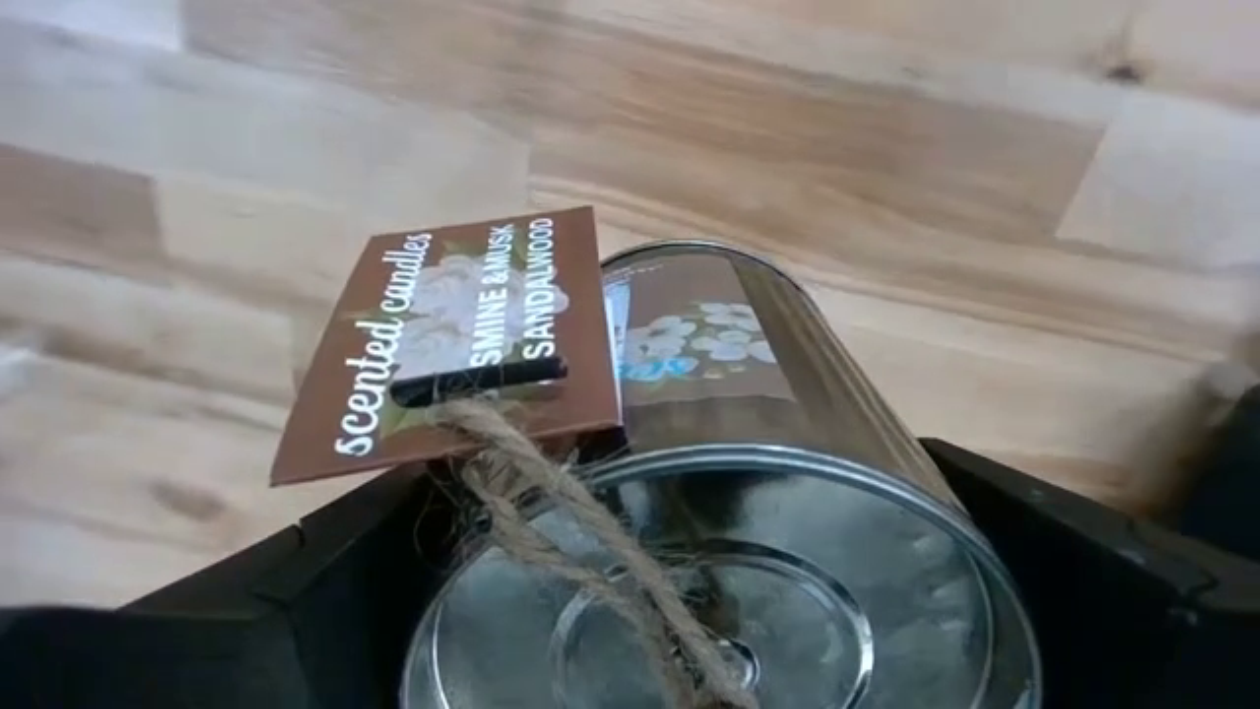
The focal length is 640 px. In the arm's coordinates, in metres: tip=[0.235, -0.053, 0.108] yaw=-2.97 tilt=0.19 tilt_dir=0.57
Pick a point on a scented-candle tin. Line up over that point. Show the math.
Scented-candle tin: pixel (749, 552)
Going straight down, the gripper lands at: (704, 464)
Gap right in the image: about 0.007 m
Gap up in the image: about 0.011 m, ignoring height (the point only appears below the landing spot because of the viewpoint)
Image right, in the arm's axes = (cos(yaw), sin(yaw)) = (cos(-2.97), sin(-2.97)) = (-0.985, -0.171)
Image up, in the arm's axes = (-sin(yaw), cos(yaw)) = (0.171, -0.985)
Move = gap right * image right + gap up * image up = 0.007 * (-0.985, -0.171) + 0.011 * (0.171, -0.985) = (-0.005, -0.012) m
Target = tip + move = (0.235, -0.053) + (-0.005, -0.012) = (0.230, -0.065) m
Length of the move = sqrt((-0.005)^2 + (-0.012)^2) = 0.013 m
Already lined up (within 0.02 m)? 0.013 < 0.02, so yes
